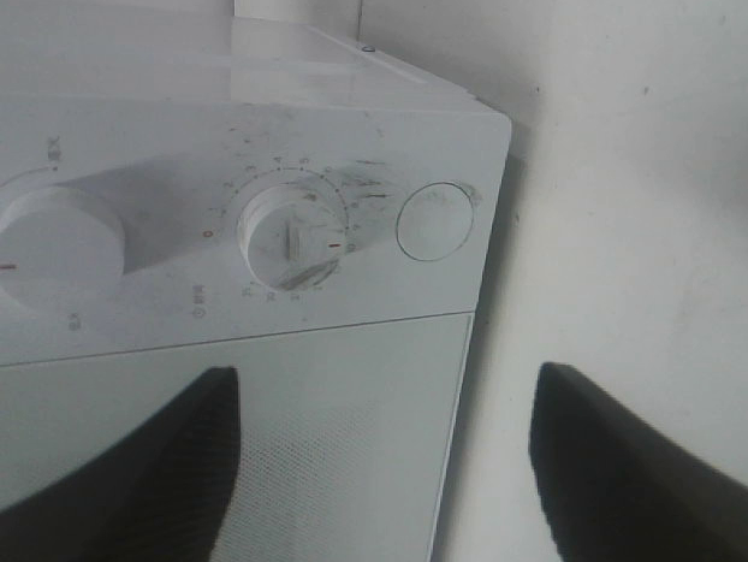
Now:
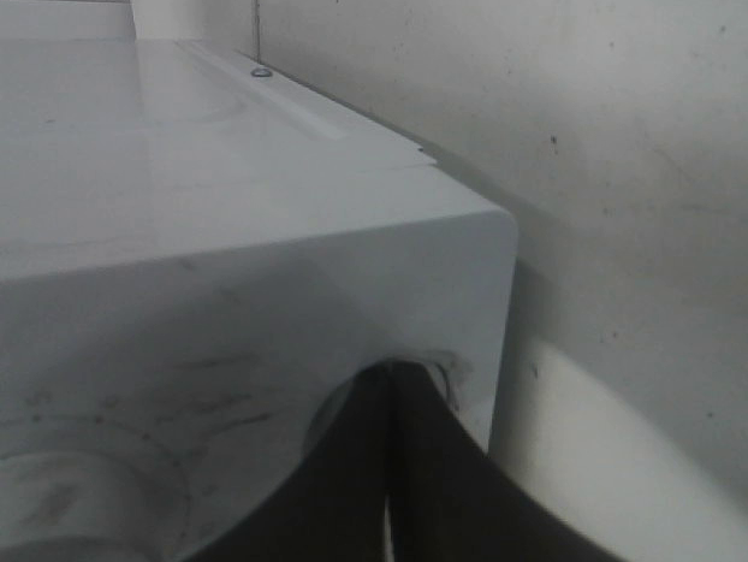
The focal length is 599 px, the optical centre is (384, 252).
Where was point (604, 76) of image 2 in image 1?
[561, 55]
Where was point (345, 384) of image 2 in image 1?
[421, 189]
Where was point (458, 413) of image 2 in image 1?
[474, 223]
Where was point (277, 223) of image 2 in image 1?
[400, 106]
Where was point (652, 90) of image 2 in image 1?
[579, 62]
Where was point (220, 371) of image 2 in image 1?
[370, 167]
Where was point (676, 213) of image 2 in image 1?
[584, 120]
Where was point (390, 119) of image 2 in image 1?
[450, 82]
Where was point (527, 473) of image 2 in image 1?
[509, 279]
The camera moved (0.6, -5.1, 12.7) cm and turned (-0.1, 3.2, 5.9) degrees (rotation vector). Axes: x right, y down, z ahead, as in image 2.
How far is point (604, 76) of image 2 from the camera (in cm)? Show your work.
Match in image 1: (561, 55)
Lens distortion: small
With the camera's turn undone = (561, 55) rotated by (0.1, -3.2, -5.9) degrees = (505, 41)
Disparity in x = 505 − 604 = -99 px
Pixels from centre = 505 − 384 = 121 px
Depth = (focal length × move right − pixels from centre × move ahead) ÷ disparity = (599 × 0.6 − 121 × 12.7) ÷ (-99) = (359.4 − 1536.7) ÷ (-99) = -1177.3 ÷ (-99) = 11.9 cm
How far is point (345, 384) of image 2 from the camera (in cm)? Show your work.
Match in image 1: (421, 189)
Lens distortion: small
With the camera's turn undone = (421, 189) rotated by (0.1, -3.2, -5.9) degrees = (381, 186)
Disparity in y = 186 − 384 = -198 px
Pixels from centre = 186 − 252 = -66 px
Depth = (focal length × move down − pixels from centre × move ahead) ÷ disparity = (599 × (-5.1) − (-66) × 12.7) ÷ (-198) = (-3054.9 − (-838.2)) ÷ (-198) = -2216.7 ÷ (-198) = 11.2 cm
